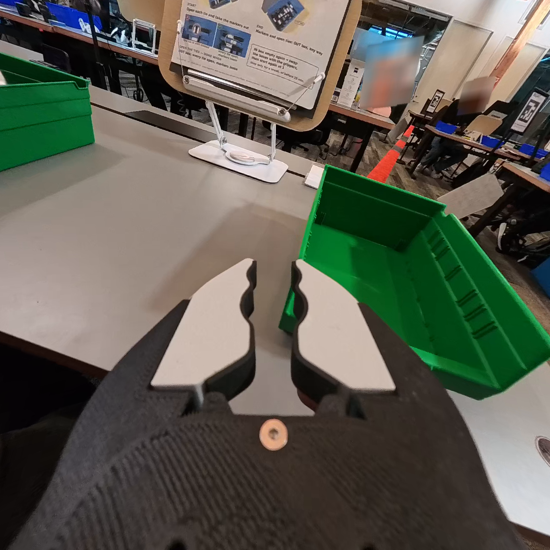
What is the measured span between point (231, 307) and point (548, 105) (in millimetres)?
6292

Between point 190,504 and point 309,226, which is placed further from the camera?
point 309,226

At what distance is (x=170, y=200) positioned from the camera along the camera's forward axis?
0.386 meters

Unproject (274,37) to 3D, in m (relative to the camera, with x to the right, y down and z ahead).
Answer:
(-0.001, -0.417, 0.404)

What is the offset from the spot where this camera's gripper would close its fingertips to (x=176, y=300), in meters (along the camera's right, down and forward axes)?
(-0.106, 0.035, 0.103)

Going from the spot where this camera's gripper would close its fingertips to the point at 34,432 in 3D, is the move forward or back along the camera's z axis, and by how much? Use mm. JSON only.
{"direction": "forward", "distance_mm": 77}

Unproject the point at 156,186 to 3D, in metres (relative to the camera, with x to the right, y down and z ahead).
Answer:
(-0.209, -0.155, 0.406)

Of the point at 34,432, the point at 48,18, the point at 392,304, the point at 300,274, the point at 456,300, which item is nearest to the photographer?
the point at 300,274

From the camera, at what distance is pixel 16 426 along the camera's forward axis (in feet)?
0.771

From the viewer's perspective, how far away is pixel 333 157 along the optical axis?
144.33 inches

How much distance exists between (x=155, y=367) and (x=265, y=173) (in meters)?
0.565

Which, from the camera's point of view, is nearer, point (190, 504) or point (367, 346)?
point (190, 504)

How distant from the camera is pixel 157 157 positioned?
19.38 inches

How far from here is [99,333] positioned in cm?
20.6

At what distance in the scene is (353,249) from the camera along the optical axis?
0.410 m

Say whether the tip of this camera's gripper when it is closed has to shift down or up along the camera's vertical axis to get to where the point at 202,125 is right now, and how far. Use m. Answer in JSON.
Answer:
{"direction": "up", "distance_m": 0.473}

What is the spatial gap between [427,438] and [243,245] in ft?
1.037

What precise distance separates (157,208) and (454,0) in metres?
7.913

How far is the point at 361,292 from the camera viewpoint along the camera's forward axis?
331 mm

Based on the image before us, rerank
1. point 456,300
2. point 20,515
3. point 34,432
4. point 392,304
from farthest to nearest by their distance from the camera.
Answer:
point 392,304 > point 456,300 > point 34,432 > point 20,515

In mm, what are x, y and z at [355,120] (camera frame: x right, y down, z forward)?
(580, -1113, 1665)

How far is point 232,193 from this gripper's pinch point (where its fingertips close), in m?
0.355

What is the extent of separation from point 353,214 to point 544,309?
7.874ft

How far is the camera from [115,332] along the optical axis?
0.689 ft

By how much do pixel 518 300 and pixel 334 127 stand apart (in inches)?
74.90

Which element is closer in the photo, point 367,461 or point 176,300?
point 367,461

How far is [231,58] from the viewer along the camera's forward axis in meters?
0.419
